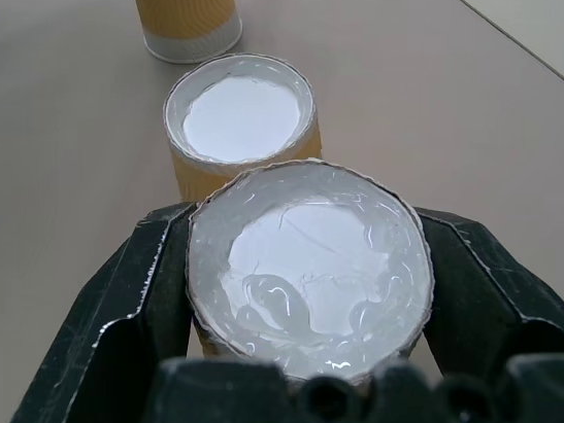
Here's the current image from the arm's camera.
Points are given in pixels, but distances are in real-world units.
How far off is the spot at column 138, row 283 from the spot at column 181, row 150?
7.6 cm
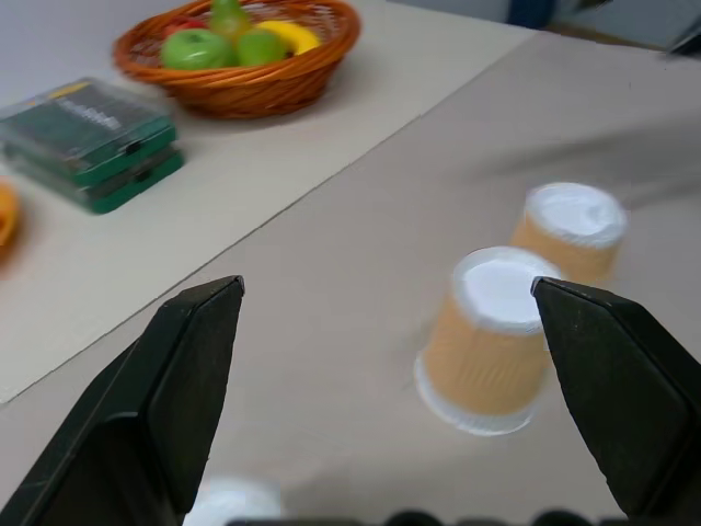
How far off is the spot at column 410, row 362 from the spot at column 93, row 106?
38.1 cm
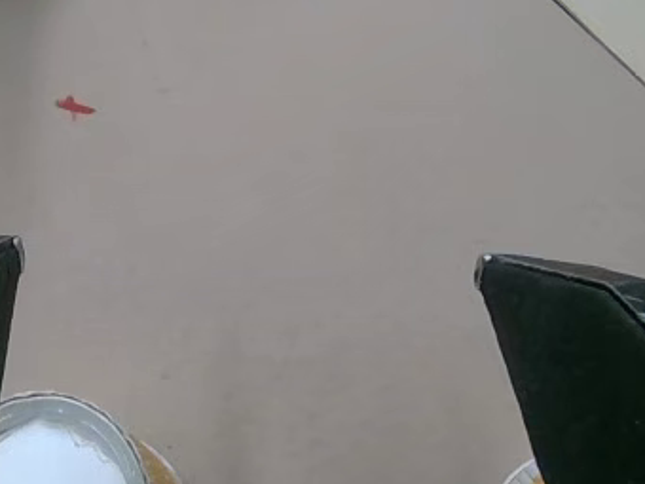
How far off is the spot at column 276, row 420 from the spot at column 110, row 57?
16.4 cm
